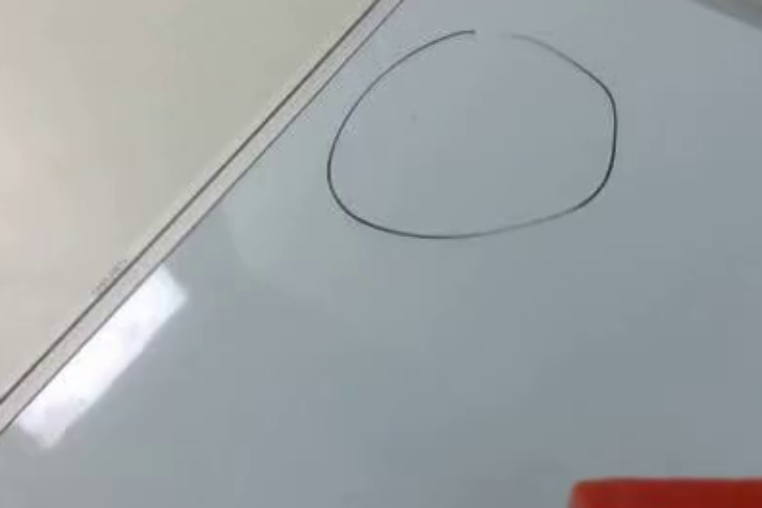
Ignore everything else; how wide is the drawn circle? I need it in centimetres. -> 12.9 centimetres
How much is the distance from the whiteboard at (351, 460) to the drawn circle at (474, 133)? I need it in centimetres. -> 17.3 centimetres
